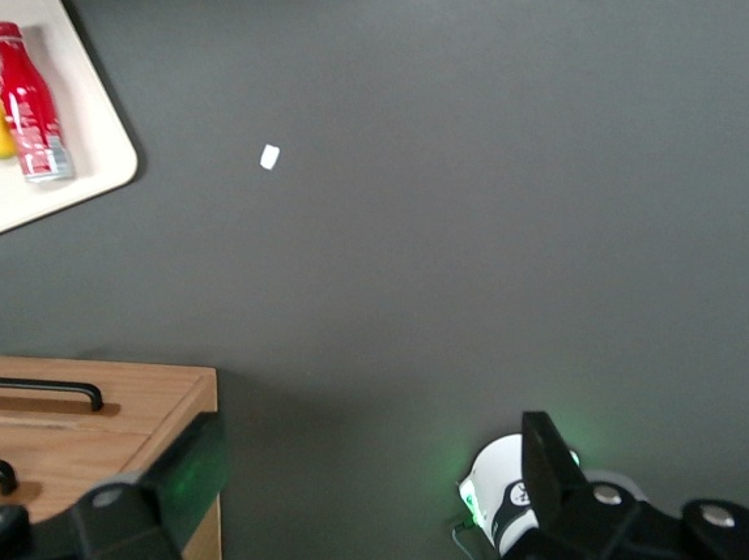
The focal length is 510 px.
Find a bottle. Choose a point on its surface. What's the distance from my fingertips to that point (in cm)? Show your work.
Where the fingertips would meet: at (367, 421), depth ≈ 15.5 cm
Bottle: at (43, 157), depth ≈ 60.5 cm
Forward = object depth - fingertip depth = 60.5 - 15.5 = 45.0 cm
Right of the fingertips ≈ -42.2 cm
Down from the fingertips ≈ -16.4 cm
Total distance = √(forward² + right² + down²) = √(45.0² + (-42.2)² + (-16.4)²) = 63.8 cm
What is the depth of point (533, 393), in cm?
74.5
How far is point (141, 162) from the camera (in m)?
0.654
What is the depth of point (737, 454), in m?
0.778
